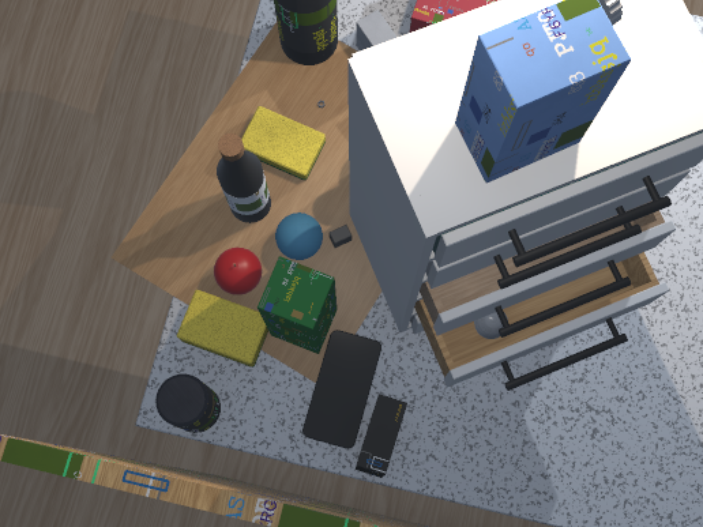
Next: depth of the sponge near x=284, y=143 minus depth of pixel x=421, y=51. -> By about 0.5 m.
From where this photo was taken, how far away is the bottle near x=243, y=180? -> Roughly 1.2 m from the viewpoint.
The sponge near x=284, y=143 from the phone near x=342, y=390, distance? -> They're about 0.4 m apart.
